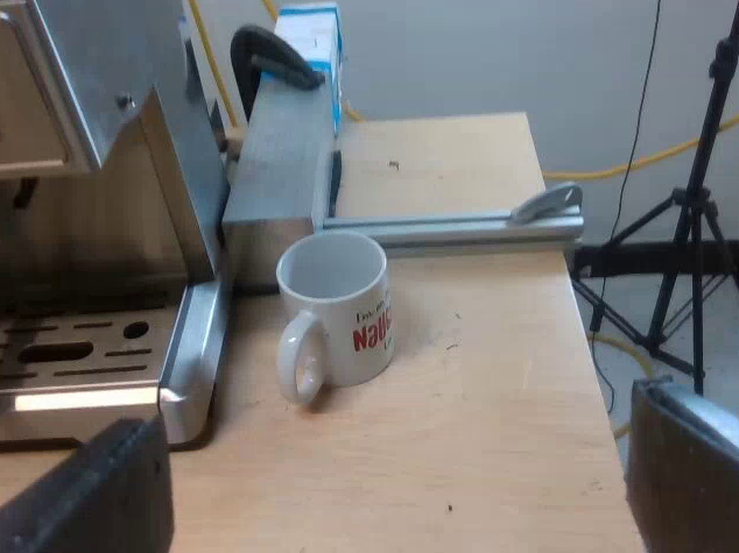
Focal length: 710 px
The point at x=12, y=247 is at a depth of 22 inches.
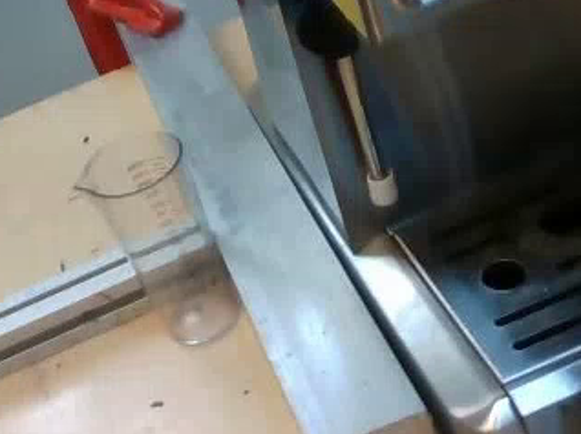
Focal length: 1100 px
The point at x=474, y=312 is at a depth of 19 inches.
